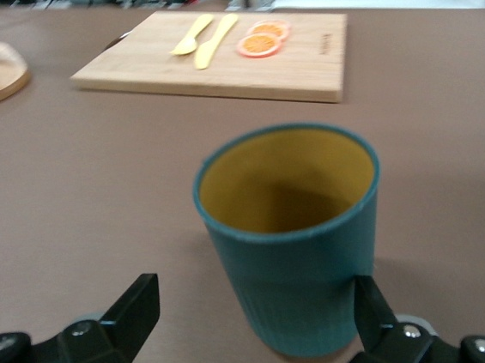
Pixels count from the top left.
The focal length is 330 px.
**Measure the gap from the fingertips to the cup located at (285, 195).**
5.3 centimeters

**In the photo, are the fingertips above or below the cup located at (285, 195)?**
below

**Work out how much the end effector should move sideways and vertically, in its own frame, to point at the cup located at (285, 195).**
1.5 centimeters right, 4.6 centimeters up

